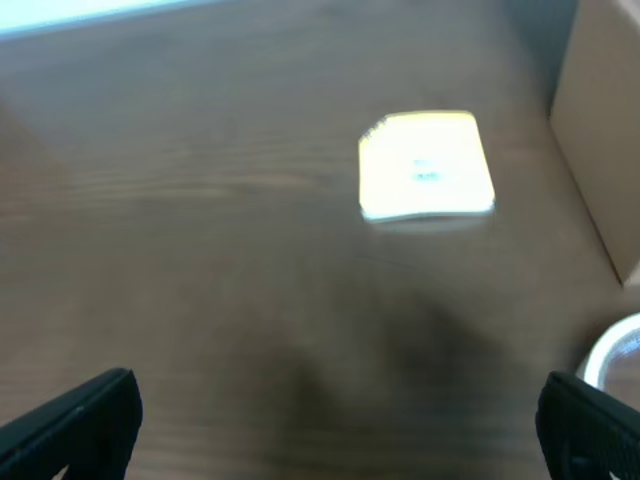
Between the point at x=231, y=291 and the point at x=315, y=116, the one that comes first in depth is the point at x=231, y=291.
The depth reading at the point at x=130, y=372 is 10 centimetres.
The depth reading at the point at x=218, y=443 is 20 centimetres.
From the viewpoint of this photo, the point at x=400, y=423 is 19 centimetres away.
